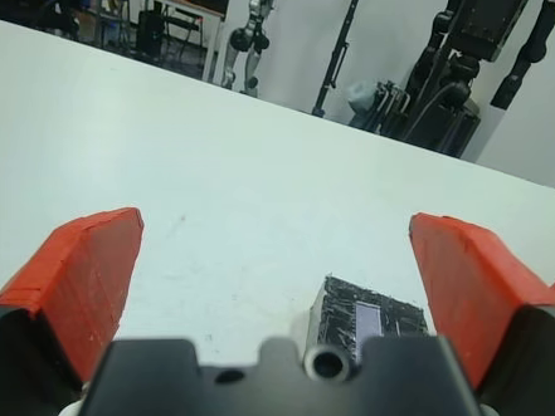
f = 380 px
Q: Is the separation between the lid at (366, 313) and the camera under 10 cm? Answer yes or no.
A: No.
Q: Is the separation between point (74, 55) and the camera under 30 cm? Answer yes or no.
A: No.
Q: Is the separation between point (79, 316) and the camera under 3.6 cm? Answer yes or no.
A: No.
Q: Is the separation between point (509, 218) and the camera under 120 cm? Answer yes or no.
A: Yes.
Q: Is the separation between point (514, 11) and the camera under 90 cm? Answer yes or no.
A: No.
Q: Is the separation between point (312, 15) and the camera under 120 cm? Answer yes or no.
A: No.
